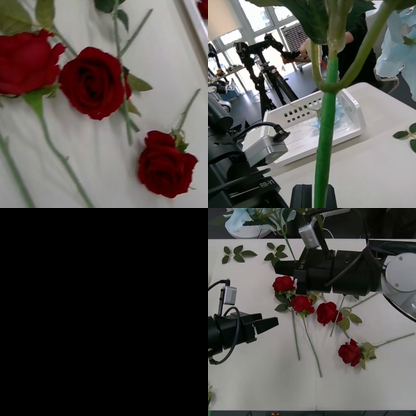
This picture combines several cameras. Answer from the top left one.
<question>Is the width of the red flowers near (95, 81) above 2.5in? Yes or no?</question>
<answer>Yes.</answer>
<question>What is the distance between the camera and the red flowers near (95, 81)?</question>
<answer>13.3in.</answer>
